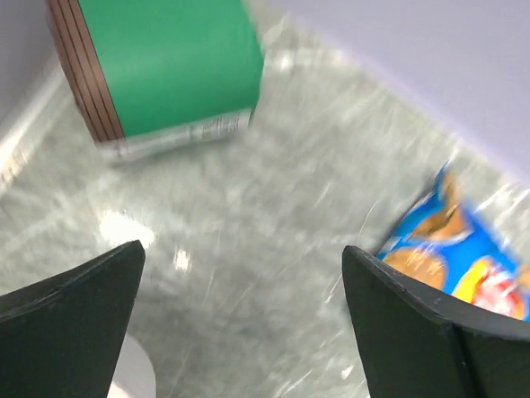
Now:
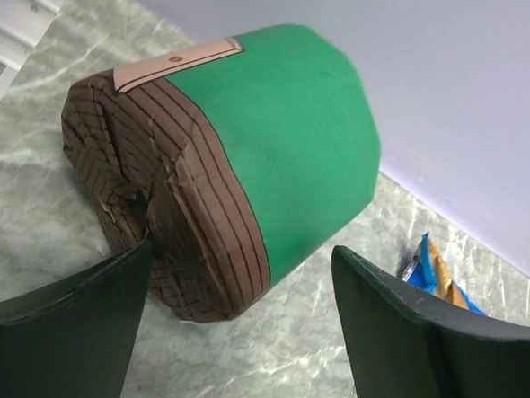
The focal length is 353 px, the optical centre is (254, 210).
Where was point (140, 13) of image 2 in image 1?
out of view
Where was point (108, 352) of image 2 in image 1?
on the gripper
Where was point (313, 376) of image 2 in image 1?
[304, 253]
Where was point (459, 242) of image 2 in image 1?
[510, 197]
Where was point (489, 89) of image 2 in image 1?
[491, 19]
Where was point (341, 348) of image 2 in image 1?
[337, 240]
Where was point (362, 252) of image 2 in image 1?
[378, 175]
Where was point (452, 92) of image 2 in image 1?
[458, 26]
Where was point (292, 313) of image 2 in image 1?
[296, 200]
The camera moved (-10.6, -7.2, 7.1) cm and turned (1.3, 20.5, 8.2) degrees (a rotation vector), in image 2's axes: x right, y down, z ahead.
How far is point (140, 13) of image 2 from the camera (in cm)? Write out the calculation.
In image 1: out of view, so can't triangulate
Estimated depth ≈ 22.6 cm
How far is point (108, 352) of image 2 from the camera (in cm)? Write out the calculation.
In image 1: it moves with the camera, so can't triangulate
Estimated depth ≈ 10.6 cm
